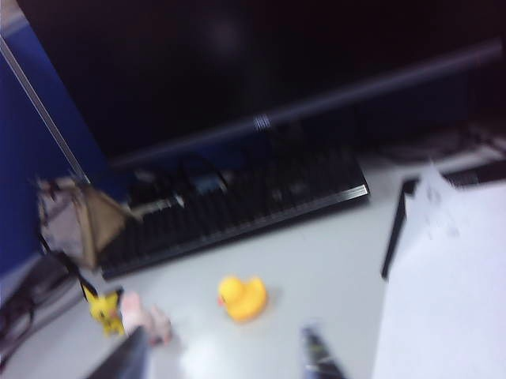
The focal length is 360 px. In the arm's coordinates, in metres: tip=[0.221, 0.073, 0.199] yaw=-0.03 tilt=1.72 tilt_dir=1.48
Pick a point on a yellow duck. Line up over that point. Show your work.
Yellow duck: pixel (243, 300)
Where the gripper would land: below the image
Gap right in the image ≈ -0.076 m
Gap up in the image ≈ 0.234 m
Image right, in the arm's axes = (cos(yaw), sin(yaw)) = (cos(-0.03), sin(-0.03)) = (1.000, -0.030)
Image up, in the arm's axes = (-sin(yaw), cos(yaw)) = (0.030, 1.000)
Move = gap right · image right + gap up · image up = -0.076 · (1.000, -0.030) + 0.234 · (0.030, 1.000) = (-0.069, 0.236) m
New position = tip + move = (0.221, 0.073) + (-0.069, 0.236) = (0.152, 0.309) m
Distance to move = √((-0.069)² + 0.236²) = 0.246 m
Lined up already (within 0.02 m)? 0.246 ≥ 0.02, so no
